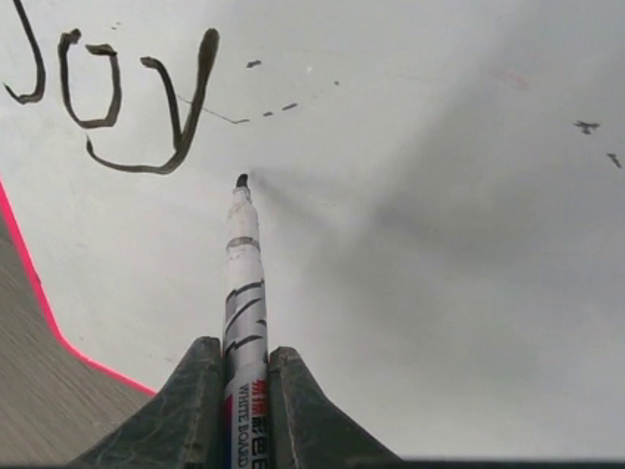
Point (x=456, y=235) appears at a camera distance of 0.170 m.
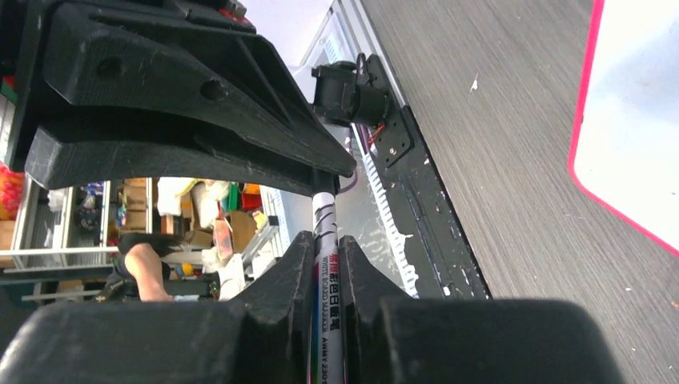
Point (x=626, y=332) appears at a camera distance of 0.294 m.
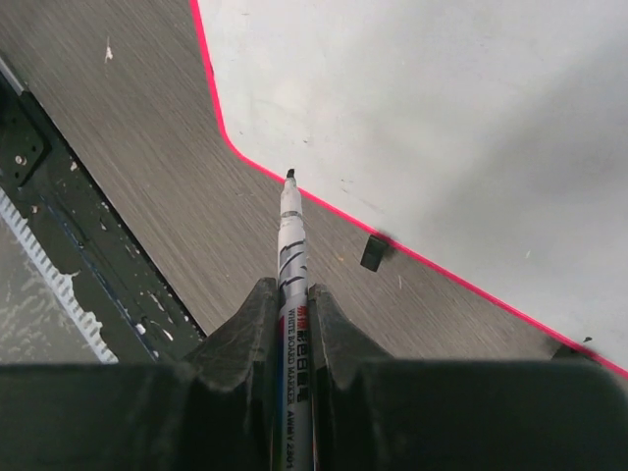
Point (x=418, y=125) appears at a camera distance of 0.202 m.
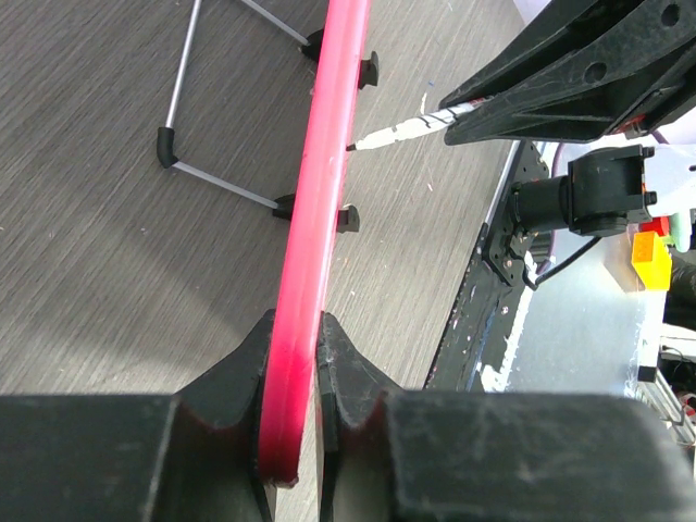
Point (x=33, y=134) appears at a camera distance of 0.251 m.
